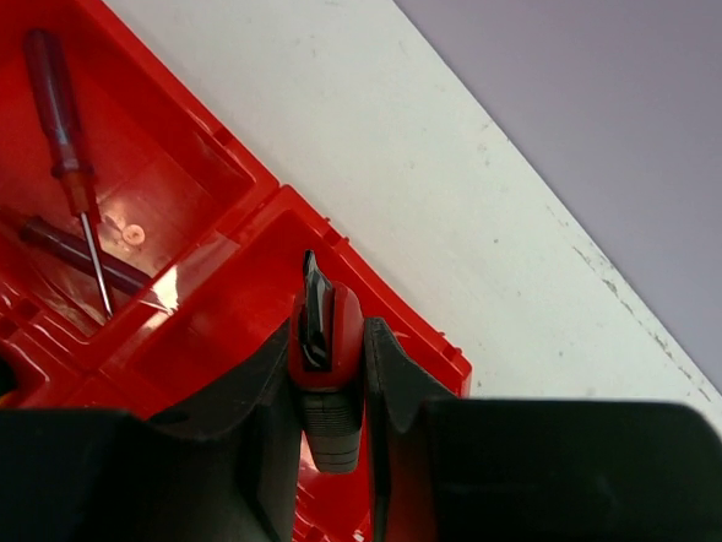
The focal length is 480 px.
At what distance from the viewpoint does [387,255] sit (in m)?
0.335

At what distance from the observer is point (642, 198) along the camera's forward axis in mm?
348

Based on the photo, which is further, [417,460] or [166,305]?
[166,305]

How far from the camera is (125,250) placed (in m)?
0.268

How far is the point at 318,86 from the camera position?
0.330 meters

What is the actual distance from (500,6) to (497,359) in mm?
242

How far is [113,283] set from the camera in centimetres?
25.8

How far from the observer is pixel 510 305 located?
36.7 cm

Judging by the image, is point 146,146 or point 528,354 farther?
point 528,354

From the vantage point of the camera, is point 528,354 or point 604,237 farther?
point 604,237

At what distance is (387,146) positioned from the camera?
1.130 feet

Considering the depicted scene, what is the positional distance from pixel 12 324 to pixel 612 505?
0.216m

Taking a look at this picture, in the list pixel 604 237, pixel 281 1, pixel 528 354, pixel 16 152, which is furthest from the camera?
pixel 604 237

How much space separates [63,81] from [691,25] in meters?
0.334

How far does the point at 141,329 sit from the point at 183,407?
13.7 centimetres

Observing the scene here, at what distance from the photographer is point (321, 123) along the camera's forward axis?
328mm

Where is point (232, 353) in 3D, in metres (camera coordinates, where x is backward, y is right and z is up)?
(-0.284, -0.077, -0.049)

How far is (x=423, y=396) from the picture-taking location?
0.277 ft

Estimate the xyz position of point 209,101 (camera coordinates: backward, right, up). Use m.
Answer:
(-0.302, -0.097, 0.108)

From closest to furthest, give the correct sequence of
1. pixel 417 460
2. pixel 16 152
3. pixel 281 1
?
pixel 417 460 → pixel 16 152 → pixel 281 1

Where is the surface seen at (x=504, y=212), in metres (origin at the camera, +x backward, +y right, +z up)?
(-0.375, 0.112, 0.045)

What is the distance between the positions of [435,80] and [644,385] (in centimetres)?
30.8

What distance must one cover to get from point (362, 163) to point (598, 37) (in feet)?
0.534
